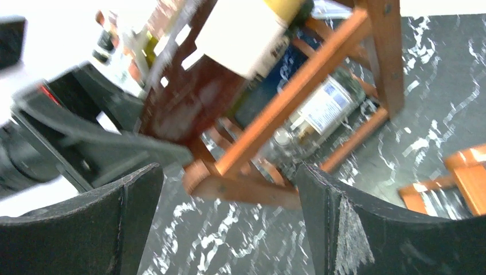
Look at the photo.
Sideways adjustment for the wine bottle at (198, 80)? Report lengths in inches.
left: 1.0 in
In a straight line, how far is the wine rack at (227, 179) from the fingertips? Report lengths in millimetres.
80 mm
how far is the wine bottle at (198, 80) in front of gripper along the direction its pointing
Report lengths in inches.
2.8 in
